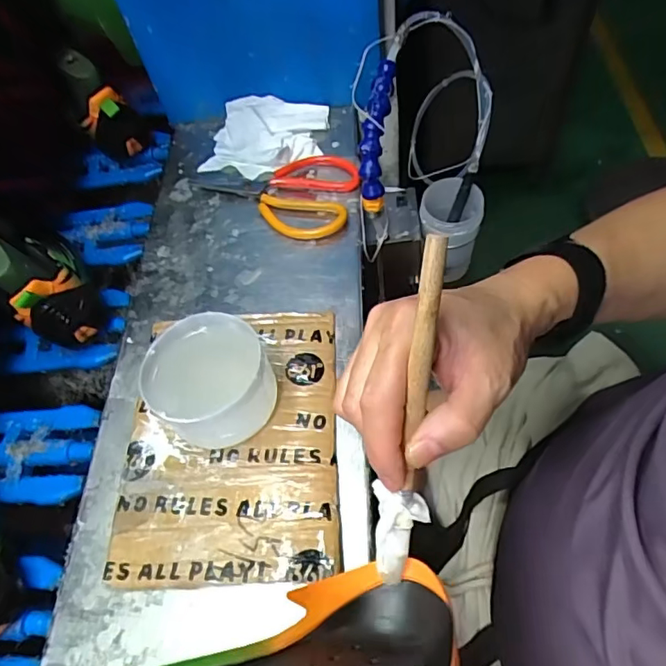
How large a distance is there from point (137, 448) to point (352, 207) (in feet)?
1.101

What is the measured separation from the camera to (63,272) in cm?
52.7

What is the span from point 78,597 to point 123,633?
1.91 inches

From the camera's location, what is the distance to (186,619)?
37.8 cm

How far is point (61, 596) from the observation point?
1.324ft

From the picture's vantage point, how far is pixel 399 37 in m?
0.559

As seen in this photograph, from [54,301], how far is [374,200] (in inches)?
13.44

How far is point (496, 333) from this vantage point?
264mm

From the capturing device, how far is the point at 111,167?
2.526ft

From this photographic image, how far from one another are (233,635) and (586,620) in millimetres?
232

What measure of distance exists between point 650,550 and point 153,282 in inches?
19.24

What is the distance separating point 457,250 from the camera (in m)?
0.654

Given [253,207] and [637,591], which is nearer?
[637,591]

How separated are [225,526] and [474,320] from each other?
25.7cm

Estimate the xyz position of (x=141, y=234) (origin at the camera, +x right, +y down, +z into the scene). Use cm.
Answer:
(-24.1, -12.3, 65.6)

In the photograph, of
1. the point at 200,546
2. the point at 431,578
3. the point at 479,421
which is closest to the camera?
the point at 479,421

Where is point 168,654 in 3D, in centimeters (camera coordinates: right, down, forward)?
(-11.6, 22.7, 36.8)

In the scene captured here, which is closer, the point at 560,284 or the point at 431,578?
the point at 431,578

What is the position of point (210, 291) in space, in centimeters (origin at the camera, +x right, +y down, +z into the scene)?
(-12.7, -4.3, 54.3)

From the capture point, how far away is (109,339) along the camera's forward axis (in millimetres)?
580

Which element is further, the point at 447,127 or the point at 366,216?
the point at 447,127

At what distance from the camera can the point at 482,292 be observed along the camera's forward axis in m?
0.282

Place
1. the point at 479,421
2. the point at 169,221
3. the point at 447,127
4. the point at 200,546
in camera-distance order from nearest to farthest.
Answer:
1. the point at 479,421
2. the point at 200,546
3. the point at 169,221
4. the point at 447,127
